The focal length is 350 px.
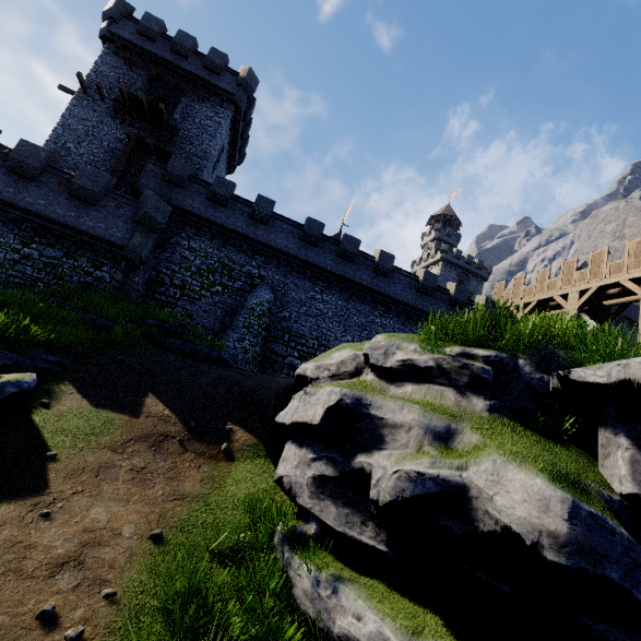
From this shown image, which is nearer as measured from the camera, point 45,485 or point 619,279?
point 45,485

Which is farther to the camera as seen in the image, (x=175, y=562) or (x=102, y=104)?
(x=102, y=104)

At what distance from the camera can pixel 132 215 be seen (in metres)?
19.4

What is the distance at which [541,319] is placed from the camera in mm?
7837

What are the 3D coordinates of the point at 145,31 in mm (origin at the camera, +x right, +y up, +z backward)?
(-13041, 21602, -25559)

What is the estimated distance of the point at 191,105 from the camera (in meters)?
26.6

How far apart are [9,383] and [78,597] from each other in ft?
16.5

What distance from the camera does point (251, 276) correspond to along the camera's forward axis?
956 inches

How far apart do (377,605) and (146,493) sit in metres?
5.58

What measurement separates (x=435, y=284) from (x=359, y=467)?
23.2 meters

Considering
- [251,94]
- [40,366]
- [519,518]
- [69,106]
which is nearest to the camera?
[519,518]

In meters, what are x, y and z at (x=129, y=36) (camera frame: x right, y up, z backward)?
(-14.22, 21.13, -25.48)

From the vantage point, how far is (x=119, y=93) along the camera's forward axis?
82.4 feet

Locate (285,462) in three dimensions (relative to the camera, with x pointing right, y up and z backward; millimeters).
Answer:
(-842, -3408, -8451)

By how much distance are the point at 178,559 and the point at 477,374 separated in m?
6.51

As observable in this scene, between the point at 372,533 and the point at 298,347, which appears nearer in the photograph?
the point at 372,533

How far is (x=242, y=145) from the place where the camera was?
114ft

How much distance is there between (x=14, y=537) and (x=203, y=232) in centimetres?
2053

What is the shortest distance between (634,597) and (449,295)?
25.7m

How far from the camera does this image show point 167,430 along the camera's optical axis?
35.2ft

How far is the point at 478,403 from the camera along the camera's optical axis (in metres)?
6.58

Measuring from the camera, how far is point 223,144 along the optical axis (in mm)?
29231

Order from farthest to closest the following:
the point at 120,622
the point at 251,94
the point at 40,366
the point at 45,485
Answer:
the point at 251,94 → the point at 40,366 → the point at 45,485 → the point at 120,622
